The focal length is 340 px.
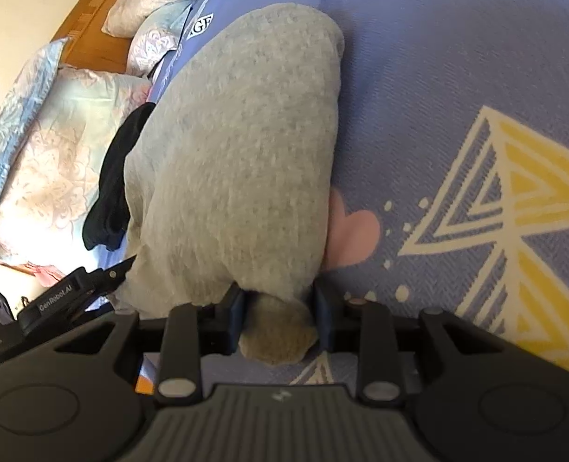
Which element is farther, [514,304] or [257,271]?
[257,271]

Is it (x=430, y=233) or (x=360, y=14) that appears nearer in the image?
(x=430, y=233)

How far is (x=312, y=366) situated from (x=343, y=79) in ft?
0.553

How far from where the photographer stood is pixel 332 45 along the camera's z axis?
0.174m

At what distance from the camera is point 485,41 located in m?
0.122

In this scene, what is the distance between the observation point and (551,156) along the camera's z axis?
0.090 m

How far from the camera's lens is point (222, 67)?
185mm

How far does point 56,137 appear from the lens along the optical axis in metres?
0.698

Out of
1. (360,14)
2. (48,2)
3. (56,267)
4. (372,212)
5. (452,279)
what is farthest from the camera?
(48,2)

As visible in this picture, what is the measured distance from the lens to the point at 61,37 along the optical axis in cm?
100.4

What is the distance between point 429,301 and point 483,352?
1.91 inches

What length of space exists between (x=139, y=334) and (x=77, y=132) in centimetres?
87.9

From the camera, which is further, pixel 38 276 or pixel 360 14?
pixel 38 276

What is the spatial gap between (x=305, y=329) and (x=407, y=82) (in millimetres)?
131

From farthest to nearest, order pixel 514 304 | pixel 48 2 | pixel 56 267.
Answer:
pixel 48 2, pixel 56 267, pixel 514 304

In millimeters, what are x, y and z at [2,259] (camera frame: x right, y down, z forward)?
(-667, 84, 611)

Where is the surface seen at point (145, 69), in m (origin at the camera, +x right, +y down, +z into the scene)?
(-0.463, -0.528, 0.978)

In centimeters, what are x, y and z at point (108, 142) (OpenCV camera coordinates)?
(-45.7, -22.2, 78.6)

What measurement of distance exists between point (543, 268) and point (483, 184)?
0.041 meters

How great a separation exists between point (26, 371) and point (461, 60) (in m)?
0.192

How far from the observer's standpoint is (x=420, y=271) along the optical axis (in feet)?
0.413

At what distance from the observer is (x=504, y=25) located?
4.44 inches

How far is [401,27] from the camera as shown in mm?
170
